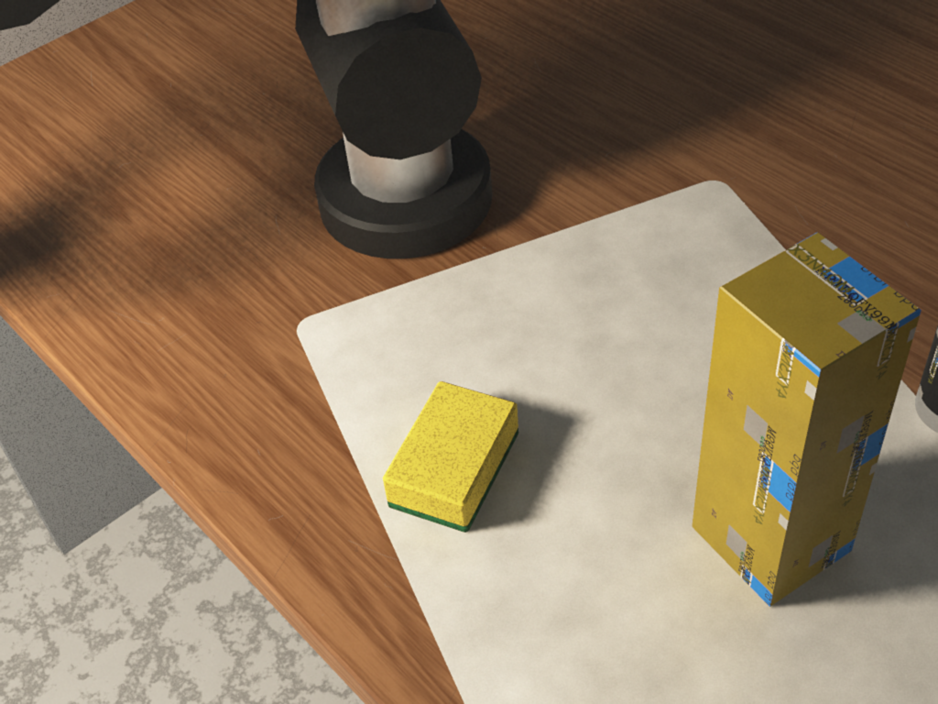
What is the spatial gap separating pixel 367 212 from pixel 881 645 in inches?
18.63

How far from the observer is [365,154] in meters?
0.919

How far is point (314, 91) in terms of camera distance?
3.634 ft

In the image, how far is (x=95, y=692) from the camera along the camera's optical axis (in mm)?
1453

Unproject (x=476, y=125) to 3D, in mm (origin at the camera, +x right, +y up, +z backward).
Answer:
(7, 192, -1059)

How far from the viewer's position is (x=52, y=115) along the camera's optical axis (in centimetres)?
111.0

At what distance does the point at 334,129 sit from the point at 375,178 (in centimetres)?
15.5

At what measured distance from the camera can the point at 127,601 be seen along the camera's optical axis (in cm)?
153.3

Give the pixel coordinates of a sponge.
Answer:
(452, 456)

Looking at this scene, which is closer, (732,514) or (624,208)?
(732,514)

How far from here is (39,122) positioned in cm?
110.4

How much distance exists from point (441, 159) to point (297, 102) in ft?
0.724

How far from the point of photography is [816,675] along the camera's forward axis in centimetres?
70.3

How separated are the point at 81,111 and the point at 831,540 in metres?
0.751

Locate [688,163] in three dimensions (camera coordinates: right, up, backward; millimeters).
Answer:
(177, 152, -1007)

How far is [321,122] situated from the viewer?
3.532 feet

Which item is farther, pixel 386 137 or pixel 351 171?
pixel 351 171

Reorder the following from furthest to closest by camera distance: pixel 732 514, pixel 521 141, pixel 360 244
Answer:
pixel 521 141 > pixel 360 244 > pixel 732 514
